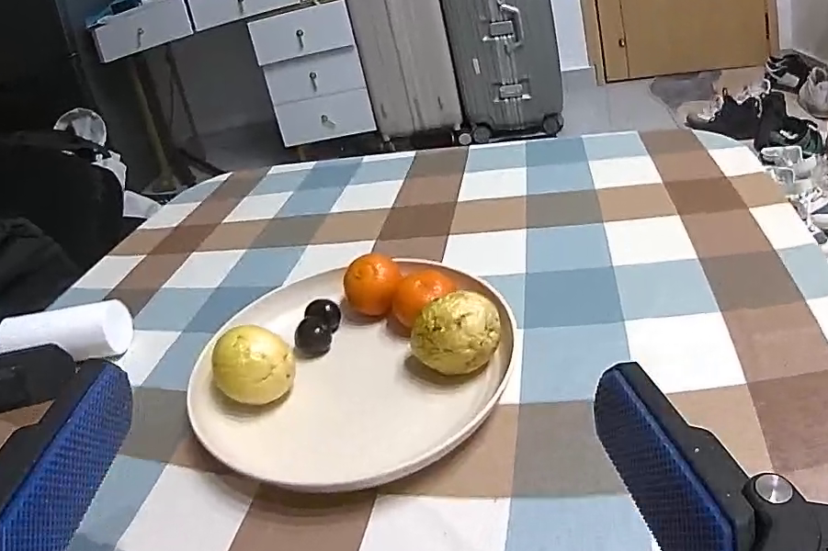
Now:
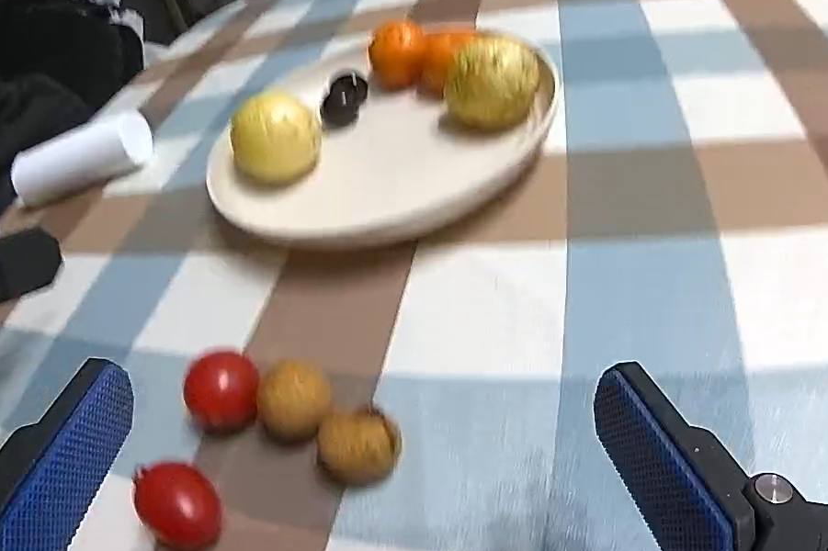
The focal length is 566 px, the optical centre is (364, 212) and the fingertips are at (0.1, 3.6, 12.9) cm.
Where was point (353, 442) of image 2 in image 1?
out of view
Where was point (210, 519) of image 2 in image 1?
out of view
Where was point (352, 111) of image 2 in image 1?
[324, 340]
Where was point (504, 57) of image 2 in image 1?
[468, 317]
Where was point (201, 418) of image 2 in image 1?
out of view
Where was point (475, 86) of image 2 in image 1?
[439, 342]
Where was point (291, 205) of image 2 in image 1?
[264, 438]
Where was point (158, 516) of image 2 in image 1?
out of view
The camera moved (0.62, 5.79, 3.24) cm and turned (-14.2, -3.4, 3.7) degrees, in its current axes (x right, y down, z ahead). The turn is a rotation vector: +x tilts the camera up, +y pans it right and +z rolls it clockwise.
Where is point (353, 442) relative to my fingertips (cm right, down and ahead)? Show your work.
Same point in image 1: out of view, so can't triangulate
Estimated depth ≈ 16.9 cm
Right of the camera ≈ -0.3 cm
Down from the camera ≈ 7.3 cm
From the fingertips = (right, down, depth) − fingertips = (-0.3, 7.3, 16.9) − (0.1, 3.6, 12.9) = (-0.4, 3.7, 4.0) cm
Between the fingers? no
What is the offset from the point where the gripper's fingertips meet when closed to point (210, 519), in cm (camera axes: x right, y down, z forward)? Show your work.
Same point in image 1: out of view, so can't triangulate
Estimated depth ≈ 16.7 cm
Right of the camera ≈ -5.2 cm
Down from the camera ≈ 10.4 cm
From the fingertips = (right, down, depth) − fingertips = (-5.2, 10.4, 16.7) − (0.1, 3.6, 12.9) = (-5.3, 6.8, 3.8) cm
Between the fingers? no
